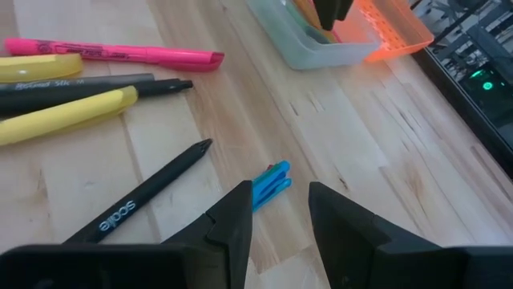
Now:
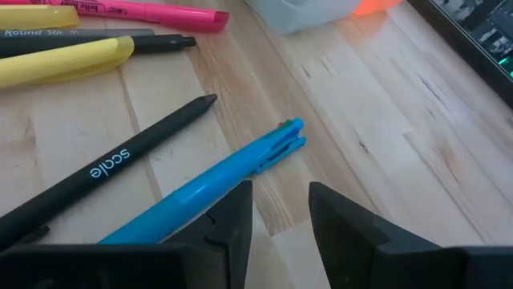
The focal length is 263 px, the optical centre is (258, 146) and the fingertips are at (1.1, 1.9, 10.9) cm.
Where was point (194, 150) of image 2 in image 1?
[191, 194]
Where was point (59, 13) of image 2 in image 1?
[66, 63]
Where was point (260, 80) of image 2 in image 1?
[252, 120]
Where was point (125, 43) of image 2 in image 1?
[129, 94]
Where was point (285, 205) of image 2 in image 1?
[272, 245]
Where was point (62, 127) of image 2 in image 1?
[70, 178]
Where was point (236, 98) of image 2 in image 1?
[230, 140]
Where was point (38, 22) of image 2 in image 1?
[47, 73]
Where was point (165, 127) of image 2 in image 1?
[165, 175]
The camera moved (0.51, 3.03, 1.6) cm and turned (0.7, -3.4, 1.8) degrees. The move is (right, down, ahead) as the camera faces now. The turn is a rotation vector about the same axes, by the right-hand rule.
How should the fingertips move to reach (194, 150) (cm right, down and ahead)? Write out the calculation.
Same point in image 1: (191, 194)
Lens distortion: small
Without the rotation = (191, 194) rotated by (-0.7, 3.4, -1.8) degrees = (209, 198)
Parallax in y = 198 − 150 = 48 px
Pixels from centre = 198 − 146 = 52 px
Depth = (focal length × move down − pixels from centre × move ahead) / parallax = (263 × 3.03 − 52 × 1.6) / 48 = (796.89 − 83.2) / 48 = 713.69 / 48 = 14.9 cm
Right of the camera = (x − centre x) × depth / focal length = (194 − 258) × 14.9 / 263 = -3.6 cm
Down from the camera = (y − centre y) × depth / focal length = (150 − 146) × 14.9 / 263 = 0.2 cm
Offset = (right, down, depth) − fingertips = (-3.6, 0.2, 14.9) − (1.1, 1.9, 10.9) = (-4.7, -1.7, 4.0) cm
Is that point where the fingertips would close? no
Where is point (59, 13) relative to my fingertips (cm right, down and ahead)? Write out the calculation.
Same point in image 1: (66, 63)
Lens distortion: small
Without the rotation = (66, 63) rotated by (-0.7, 3.4, -1.8) degrees = (87, 75)
Parallax in y = 75 − 13 = 62 px
Pixels from centre = 75 − 146 = -71 px
Depth = (focal length × move down − pixels from centre × move ahead) / parallax = (263 × 3.03 − (-71) × 1.6) / 62 = (796.89 − (-113.6)) / 62 = 910.49 / 62 = 14.7 cm
Right of the camera ≈ -11.3 cm
Down from the camera ≈ -7.5 cm
Offset = (right, down, depth) − fingertips = (-11.3, -7.5, 14.7) − (1.1, 1.9, 10.9) = (-12.4, -9.4, 3.8) cm
Is that point where the fingertips would close? no
